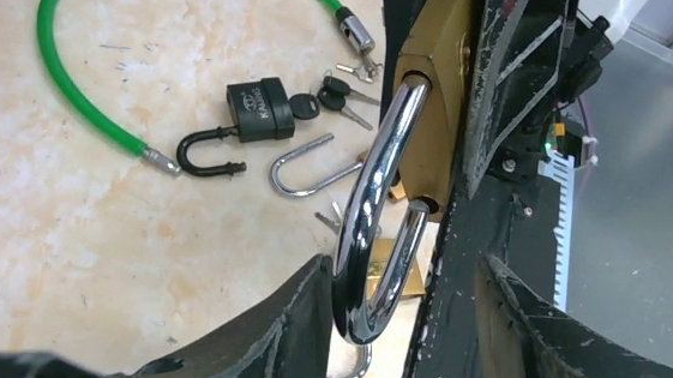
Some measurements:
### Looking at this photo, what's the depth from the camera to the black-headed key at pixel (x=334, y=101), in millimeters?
roughly 506 millimeters

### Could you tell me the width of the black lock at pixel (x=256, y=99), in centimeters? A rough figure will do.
roughly 5 centimeters

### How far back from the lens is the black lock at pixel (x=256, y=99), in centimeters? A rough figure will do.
roughly 45 centimeters

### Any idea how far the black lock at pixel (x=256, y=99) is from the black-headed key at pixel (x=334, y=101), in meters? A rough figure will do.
roughly 0.08 meters

